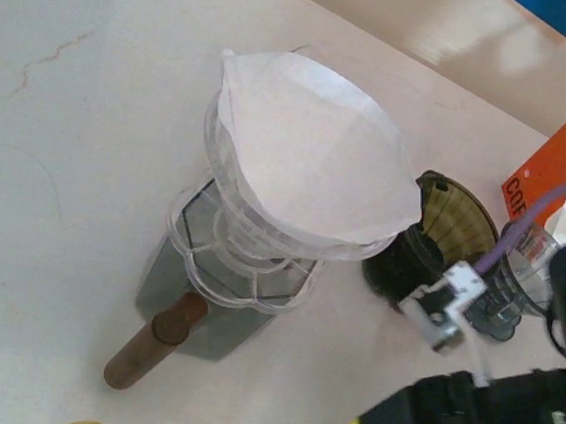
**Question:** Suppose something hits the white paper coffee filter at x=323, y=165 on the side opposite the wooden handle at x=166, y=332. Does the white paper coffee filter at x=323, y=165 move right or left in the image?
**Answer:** Left

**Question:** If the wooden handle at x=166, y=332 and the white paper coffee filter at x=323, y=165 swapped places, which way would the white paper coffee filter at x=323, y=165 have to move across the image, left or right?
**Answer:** Left

